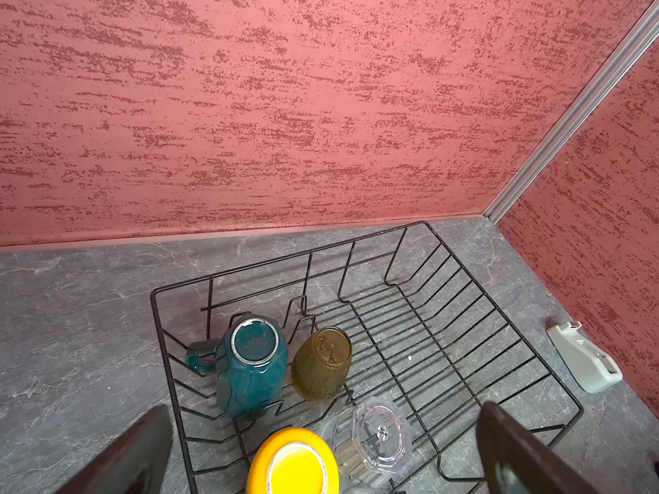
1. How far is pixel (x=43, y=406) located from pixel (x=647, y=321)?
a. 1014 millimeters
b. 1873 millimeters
a
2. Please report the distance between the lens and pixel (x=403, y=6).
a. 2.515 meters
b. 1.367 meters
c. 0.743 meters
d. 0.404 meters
d
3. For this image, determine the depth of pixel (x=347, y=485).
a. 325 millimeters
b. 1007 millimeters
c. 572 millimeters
a
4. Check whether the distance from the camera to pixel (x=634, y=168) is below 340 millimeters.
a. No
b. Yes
a
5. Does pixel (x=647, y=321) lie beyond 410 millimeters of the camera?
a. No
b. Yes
b
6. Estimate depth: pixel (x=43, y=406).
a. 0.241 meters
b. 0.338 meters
b
